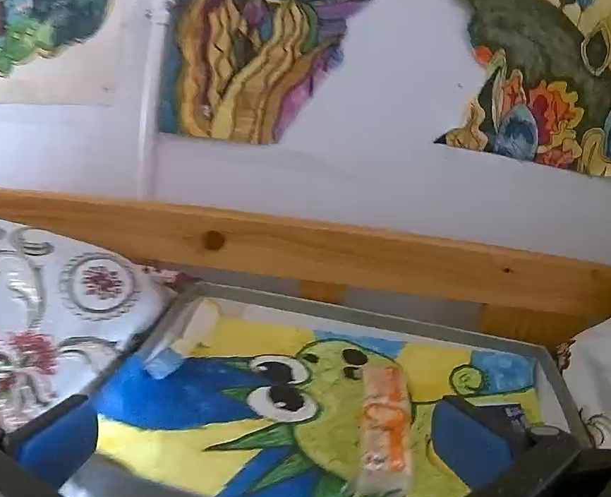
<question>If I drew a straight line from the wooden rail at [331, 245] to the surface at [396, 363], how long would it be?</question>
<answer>12.6 centimetres</answer>
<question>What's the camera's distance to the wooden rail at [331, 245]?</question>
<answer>49.5 centimetres</answer>
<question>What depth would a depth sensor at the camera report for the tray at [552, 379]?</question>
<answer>43.9 centimetres</answer>
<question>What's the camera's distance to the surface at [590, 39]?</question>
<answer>49.7 centimetres</answer>
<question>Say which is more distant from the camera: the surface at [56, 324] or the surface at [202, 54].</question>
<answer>the surface at [202, 54]</answer>
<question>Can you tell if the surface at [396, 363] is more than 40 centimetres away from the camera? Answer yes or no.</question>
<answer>yes</answer>
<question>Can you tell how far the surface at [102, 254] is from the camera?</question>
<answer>44.4 centimetres</answer>
